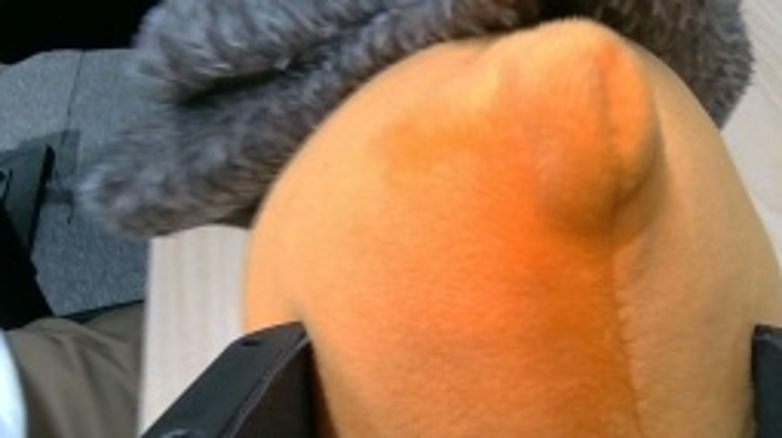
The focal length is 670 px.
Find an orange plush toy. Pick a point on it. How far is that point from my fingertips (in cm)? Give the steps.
Where the fingertips would meet: at (515, 354), depth ≈ 11.2 cm
Orange plush toy: at (513, 258), depth ≈ 7.8 cm
Ahead = object depth − fingertip depth = 7.8 − 11.2 = -3.4 cm
Right of the fingertips ≈ -0.3 cm
Down from the fingertips ≈ -1.3 cm
Distance = √(ahead² + right² + down²) = √((-3.4)² + (-0.3)² + (-1.3)²) = 3.7 cm
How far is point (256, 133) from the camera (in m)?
0.13
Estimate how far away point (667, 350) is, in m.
0.08
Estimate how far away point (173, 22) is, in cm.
12.9
